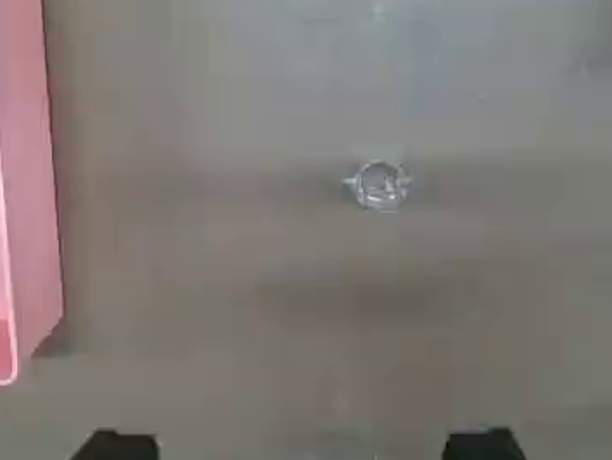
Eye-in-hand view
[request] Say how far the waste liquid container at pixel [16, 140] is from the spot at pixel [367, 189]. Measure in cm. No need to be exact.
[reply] 26 cm
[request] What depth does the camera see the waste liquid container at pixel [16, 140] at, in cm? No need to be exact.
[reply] 48 cm
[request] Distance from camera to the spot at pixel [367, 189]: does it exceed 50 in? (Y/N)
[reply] N
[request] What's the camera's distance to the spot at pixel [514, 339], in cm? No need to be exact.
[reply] 56 cm
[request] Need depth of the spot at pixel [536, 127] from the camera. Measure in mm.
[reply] 517 mm
